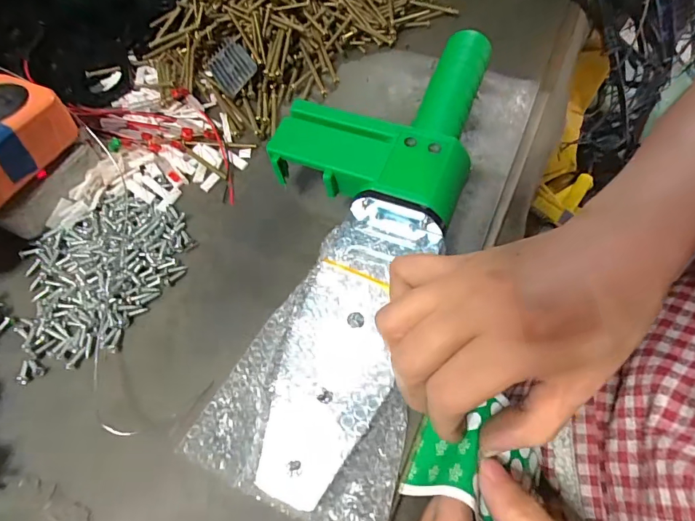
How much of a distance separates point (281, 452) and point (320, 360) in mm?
46

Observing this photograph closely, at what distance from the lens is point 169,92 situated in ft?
1.136

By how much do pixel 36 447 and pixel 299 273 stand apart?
163mm

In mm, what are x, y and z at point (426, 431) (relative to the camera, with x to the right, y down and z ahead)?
(40, 85, 216)

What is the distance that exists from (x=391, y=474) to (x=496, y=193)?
191 millimetres

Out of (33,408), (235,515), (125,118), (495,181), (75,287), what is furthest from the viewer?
(125,118)

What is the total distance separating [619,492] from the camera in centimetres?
19.3

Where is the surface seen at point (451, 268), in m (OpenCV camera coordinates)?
(0.048, 0.004, 0.200)

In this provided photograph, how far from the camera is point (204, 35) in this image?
13.99 inches

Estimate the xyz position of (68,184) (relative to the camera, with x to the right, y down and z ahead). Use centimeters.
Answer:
(-18.8, -5.1, 29.1)

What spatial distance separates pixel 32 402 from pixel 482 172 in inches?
12.06

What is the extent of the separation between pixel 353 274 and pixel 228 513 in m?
0.131

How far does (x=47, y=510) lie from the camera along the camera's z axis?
205 millimetres

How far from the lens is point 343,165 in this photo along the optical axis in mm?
250

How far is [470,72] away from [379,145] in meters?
0.091

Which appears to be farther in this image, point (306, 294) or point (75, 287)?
point (75, 287)

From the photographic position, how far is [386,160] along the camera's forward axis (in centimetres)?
24.8

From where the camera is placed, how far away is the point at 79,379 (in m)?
0.239

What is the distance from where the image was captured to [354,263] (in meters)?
0.240

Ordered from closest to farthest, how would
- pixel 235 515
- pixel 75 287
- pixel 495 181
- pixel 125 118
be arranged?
pixel 235 515 < pixel 75 287 < pixel 495 181 < pixel 125 118

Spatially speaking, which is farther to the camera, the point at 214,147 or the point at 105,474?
the point at 214,147

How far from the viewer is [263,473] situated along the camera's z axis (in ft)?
0.649

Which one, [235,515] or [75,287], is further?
[75,287]
